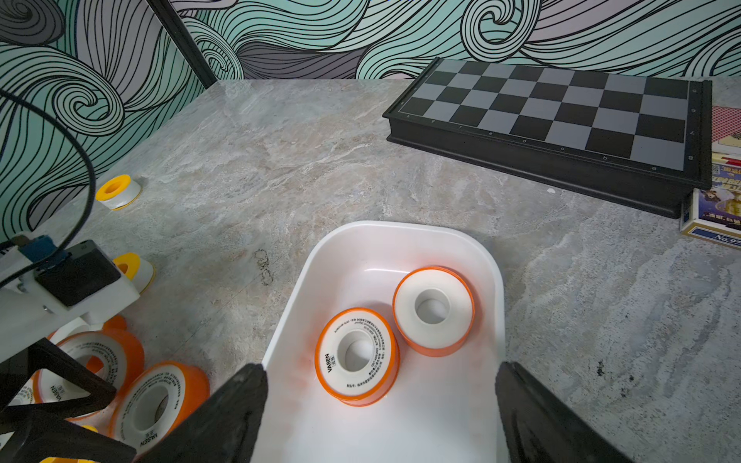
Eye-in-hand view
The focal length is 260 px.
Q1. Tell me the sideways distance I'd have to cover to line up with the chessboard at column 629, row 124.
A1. right: 28.3 centimetres

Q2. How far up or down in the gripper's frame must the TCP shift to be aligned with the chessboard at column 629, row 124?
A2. up: 5.5 centimetres

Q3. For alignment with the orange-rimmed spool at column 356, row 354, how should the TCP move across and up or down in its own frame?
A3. left: 1.9 centimetres; down: 10.8 centimetres

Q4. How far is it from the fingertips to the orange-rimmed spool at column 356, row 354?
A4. approximately 14.7 centimetres

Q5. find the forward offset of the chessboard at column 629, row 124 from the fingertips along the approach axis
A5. approximately 25.2 centimetres

